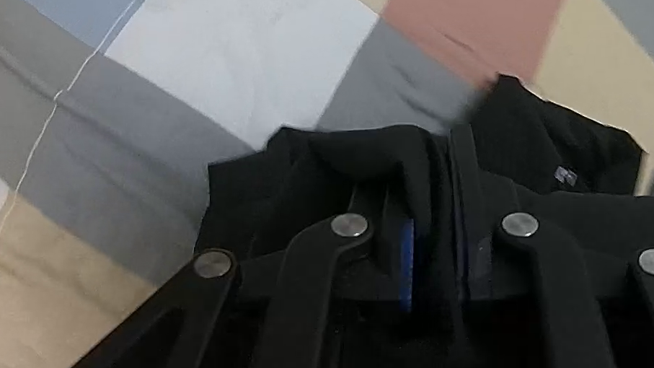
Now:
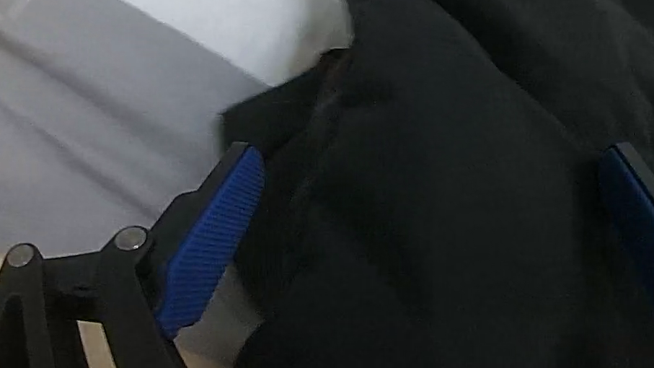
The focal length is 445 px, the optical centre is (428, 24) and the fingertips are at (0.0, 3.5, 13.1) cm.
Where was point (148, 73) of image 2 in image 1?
[161, 131]
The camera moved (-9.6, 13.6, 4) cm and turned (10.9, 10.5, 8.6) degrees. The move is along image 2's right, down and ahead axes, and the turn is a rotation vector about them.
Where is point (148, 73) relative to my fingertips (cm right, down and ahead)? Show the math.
Match in image 1: (161, 131)
Lens distortion: too large to triangulate
Estimated depth ≈ 17.6 cm
Right of the camera ≈ -13.0 cm
Down from the camera ≈ 2.3 cm
Offset = (right, down, depth) − fingertips = (-13.0, 2.3, 17.6) − (0.0, 3.5, 13.1) = (-13.0, -1.2, 4.5) cm
Would the fingertips close on that exact spot? no
